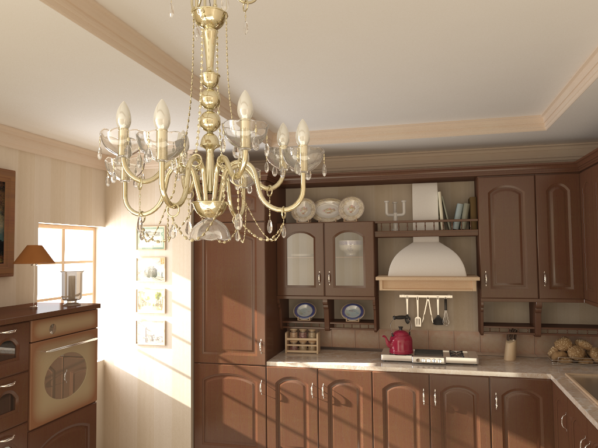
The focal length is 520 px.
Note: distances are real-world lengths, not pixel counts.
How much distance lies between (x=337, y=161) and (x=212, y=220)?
132 inches

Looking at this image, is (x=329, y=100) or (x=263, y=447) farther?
(x=263, y=447)

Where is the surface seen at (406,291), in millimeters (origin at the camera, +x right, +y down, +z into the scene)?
(896, 564, 4329)

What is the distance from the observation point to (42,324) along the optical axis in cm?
295

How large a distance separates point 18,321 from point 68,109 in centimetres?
120

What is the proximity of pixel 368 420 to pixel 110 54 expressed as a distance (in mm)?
2973

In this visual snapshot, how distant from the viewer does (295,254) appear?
4.28 meters

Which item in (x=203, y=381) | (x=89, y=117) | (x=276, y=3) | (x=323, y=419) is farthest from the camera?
(x=203, y=381)

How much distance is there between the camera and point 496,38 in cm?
226

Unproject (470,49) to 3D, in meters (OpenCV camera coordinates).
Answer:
(0.79, -0.80, 2.38)

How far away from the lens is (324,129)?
3912mm

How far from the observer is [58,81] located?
2.47m

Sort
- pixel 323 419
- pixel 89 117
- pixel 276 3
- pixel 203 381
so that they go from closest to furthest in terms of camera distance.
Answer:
pixel 276 3 < pixel 89 117 < pixel 323 419 < pixel 203 381

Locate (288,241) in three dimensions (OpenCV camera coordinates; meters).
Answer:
(-0.08, 0.15, 4.30)

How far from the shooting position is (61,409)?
308 centimetres

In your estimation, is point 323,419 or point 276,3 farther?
point 323,419

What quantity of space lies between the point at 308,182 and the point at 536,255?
72.1 inches

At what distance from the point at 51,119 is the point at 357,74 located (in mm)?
1874

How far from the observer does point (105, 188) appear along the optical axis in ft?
14.3

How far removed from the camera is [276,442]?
3.93 meters

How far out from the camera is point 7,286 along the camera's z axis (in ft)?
10.9

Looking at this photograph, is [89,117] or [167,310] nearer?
[89,117]

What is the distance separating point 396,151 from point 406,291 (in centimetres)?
117
